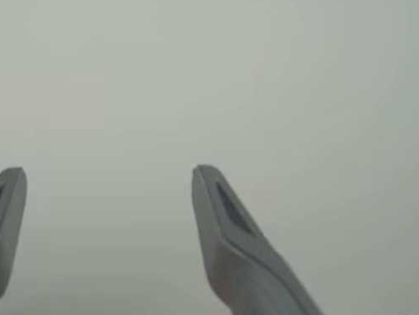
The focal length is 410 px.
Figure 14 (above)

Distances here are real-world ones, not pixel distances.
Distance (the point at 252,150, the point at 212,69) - 15.8cm
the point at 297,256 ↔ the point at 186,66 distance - 44.7cm
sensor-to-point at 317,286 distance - 91.0cm
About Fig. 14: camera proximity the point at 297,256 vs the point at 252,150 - the point at 252,150
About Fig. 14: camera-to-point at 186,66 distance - 58.7cm
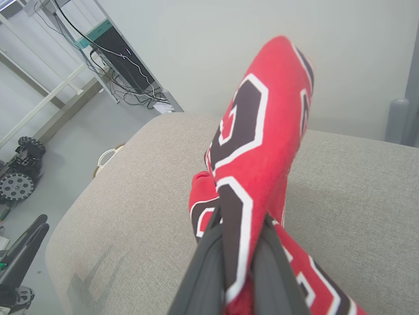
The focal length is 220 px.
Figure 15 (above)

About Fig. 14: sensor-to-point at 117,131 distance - 60.7cm
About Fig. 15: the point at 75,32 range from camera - 137.4cm
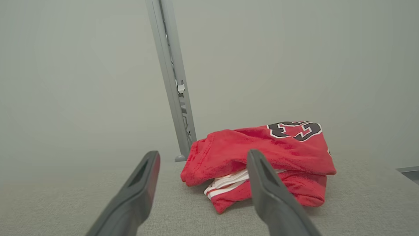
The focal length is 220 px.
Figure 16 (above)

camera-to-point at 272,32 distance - 65.7cm
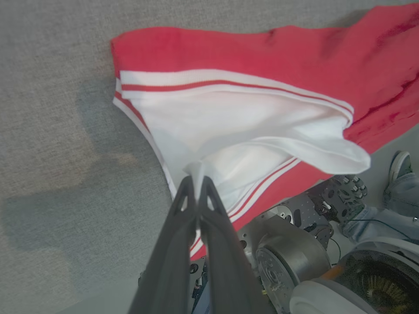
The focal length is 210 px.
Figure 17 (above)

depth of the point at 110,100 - 14.2cm
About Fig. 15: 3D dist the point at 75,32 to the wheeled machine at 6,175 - 105.3cm
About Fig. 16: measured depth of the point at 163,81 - 70.8cm
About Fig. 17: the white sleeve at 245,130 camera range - 16.7cm
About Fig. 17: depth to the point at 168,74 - 13.5cm
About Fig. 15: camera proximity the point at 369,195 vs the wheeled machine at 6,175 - the point at 369,195
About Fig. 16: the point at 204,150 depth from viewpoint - 38.6cm
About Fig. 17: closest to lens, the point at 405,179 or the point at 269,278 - the point at 269,278
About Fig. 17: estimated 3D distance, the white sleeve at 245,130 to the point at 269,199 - 8.5cm
